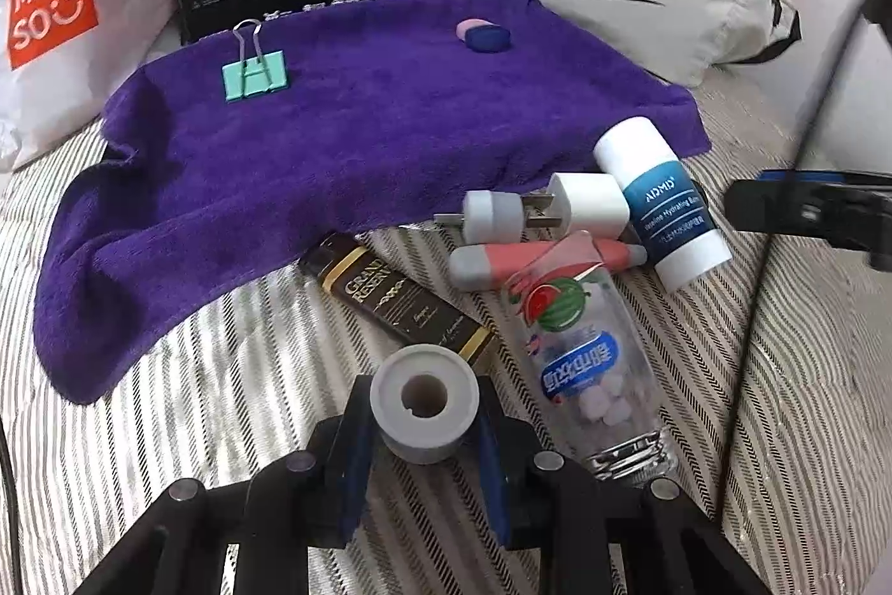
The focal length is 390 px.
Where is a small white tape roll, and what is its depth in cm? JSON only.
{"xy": [423, 395], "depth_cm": 10.5}
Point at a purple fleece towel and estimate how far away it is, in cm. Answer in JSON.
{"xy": [204, 194], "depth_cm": 17.0}
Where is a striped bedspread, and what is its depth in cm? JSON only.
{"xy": [423, 591], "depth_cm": 9.1}
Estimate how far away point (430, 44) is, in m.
0.261
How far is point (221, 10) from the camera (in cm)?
25.1
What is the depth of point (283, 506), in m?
0.062
